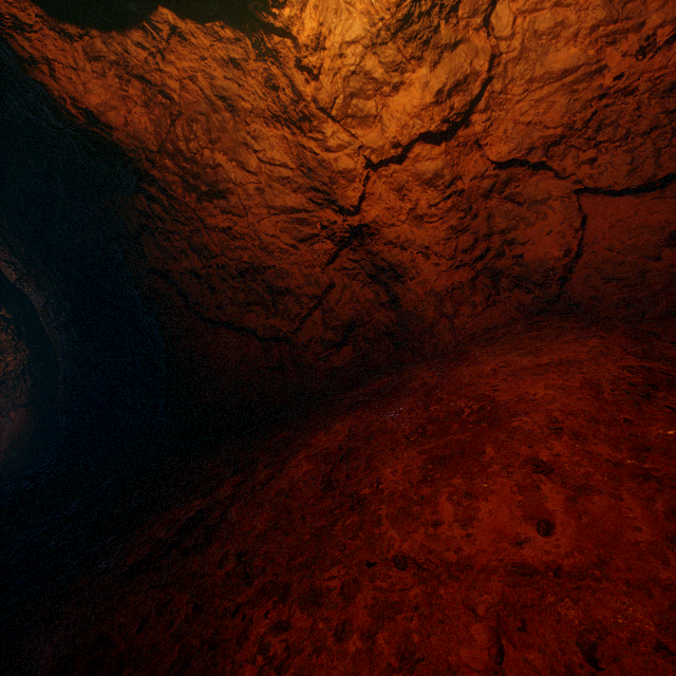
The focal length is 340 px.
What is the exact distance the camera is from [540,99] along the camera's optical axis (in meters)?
3.29

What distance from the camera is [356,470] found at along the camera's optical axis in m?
2.35

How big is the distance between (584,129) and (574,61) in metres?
0.58

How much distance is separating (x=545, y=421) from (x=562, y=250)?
2254 millimetres

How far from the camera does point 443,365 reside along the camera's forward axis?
11.3ft

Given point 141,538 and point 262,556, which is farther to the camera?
point 141,538

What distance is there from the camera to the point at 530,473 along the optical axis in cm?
173

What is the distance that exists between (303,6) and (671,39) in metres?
3.07

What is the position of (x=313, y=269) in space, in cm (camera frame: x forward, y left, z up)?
(455, 33, 92)

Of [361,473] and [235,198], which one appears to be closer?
[361,473]

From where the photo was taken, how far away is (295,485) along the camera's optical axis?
8.03 ft

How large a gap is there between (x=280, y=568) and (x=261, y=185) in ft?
13.0

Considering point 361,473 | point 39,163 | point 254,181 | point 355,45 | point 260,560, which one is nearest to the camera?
point 260,560

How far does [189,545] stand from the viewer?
219 centimetres

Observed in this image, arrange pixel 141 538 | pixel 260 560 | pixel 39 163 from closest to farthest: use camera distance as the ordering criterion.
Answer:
pixel 260 560 < pixel 141 538 < pixel 39 163

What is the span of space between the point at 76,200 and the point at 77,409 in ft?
11.5

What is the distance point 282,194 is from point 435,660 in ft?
14.2

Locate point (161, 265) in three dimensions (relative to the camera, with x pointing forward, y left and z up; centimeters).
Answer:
(480, 251, 103)

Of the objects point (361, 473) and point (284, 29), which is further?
point (284, 29)

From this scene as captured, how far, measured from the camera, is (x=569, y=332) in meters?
2.91

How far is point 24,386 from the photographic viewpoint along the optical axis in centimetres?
667

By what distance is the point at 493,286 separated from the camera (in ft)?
13.0

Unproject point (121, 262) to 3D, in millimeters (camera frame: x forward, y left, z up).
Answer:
(5137, 3283, 1148)
